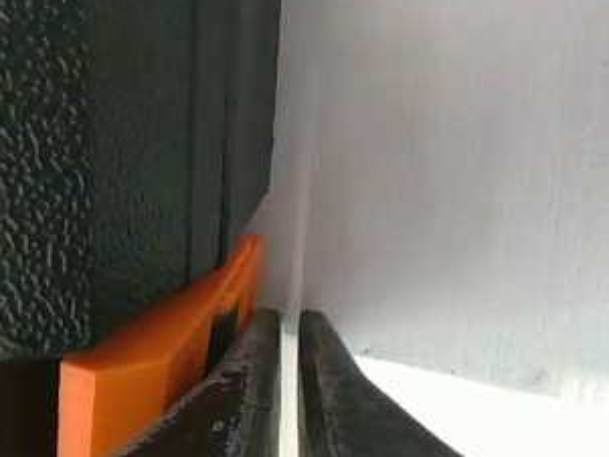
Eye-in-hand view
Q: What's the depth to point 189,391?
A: 4.2 in
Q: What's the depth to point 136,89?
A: 3.4 in
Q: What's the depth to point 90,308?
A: 3.6 in
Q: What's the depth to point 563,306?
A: 5.3 in
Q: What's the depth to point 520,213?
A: 5.2 in
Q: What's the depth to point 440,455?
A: 3.2 in
